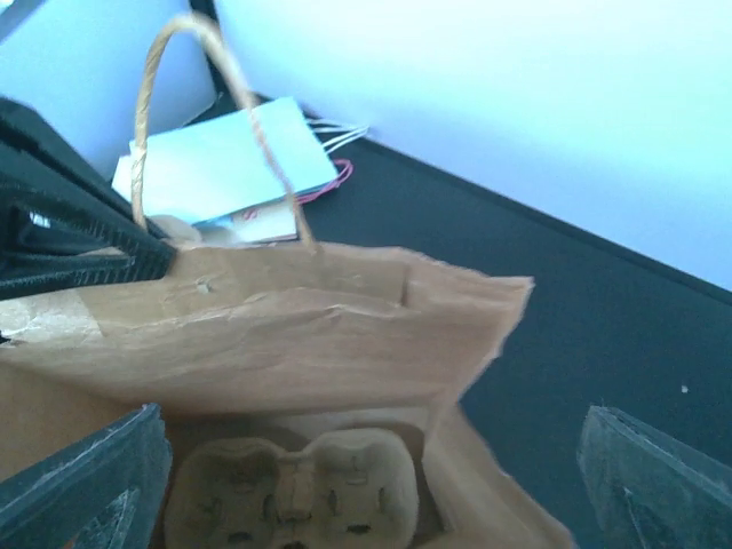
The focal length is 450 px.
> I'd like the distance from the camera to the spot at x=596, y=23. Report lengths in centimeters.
44.2 cm
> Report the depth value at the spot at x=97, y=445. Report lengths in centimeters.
7.6 cm
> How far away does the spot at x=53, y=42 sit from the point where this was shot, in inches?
23.4 in
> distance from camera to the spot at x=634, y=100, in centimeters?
47.0 cm
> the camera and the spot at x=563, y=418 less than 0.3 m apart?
no
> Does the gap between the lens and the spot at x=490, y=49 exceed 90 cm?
no
